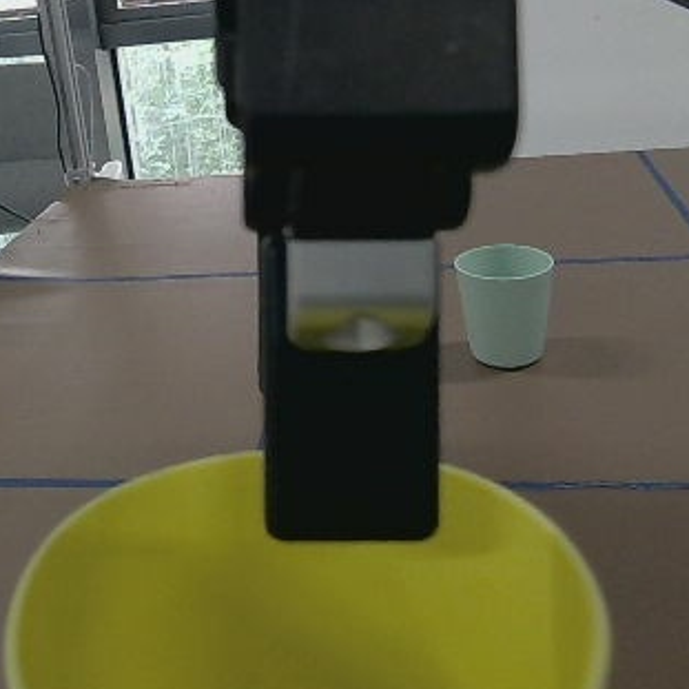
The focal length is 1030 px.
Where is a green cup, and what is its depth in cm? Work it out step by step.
Location: (506, 280)
Edge pixels: (504, 244), (504, 368)
Size in the image = 368 − 244 = 124 px
Real size ≈ 10.5 cm
Depth = focal length × real size / size in the image = 1030 × 10.5 / 124 = 87.2 cm
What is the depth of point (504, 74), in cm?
11.1
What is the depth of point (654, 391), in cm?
77.9
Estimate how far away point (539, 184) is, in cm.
128.4
